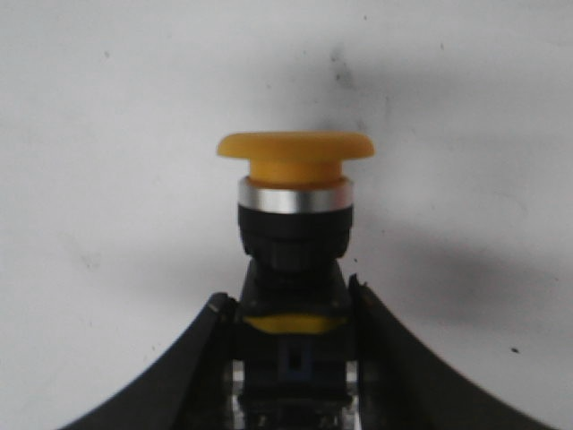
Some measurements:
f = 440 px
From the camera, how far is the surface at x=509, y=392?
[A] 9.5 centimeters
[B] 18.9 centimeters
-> [B] 18.9 centimeters
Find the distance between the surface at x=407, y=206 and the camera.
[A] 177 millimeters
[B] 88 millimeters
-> [A] 177 millimeters
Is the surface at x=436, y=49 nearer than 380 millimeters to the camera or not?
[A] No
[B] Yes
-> [B] Yes
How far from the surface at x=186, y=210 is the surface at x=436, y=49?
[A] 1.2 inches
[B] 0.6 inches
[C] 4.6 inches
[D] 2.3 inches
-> [C] 4.6 inches
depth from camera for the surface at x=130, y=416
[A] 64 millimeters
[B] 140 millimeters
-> [A] 64 millimeters
